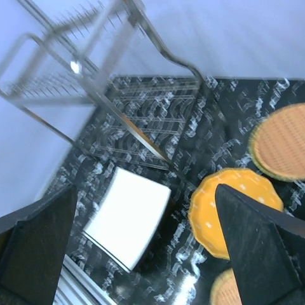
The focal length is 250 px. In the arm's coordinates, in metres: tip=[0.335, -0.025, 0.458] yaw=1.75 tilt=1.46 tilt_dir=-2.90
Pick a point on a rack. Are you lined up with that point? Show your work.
Rack: pixel (96, 83)
Spot straight below the gripper: (268, 274)
Error right in the picture: about -0.148 m
Error up in the picture: about 0.262 m
Picture right, in the arm's axes = (cos(yaw), sin(yaw)) = (cos(1.75), sin(1.75)) = (-0.178, 0.984)
Picture up, in the arm's axes = (-sin(yaw), cos(yaw)) = (-0.984, -0.178)
Move = error right * picture right + error up * picture up = -0.148 * (-0.178, 0.984) + 0.262 * (-0.984, -0.178) = (-0.231, -0.192) m
New position = tip + move = (0.335, -0.025) + (-0.231, -0.192) = (0.104, -0.217) m
Distance to move = sqrt((-0.231)^2 + (-0.192)^2) = 0.300 m
Lined up (within 0.02 m)? 0.300 >= 0.02, so no
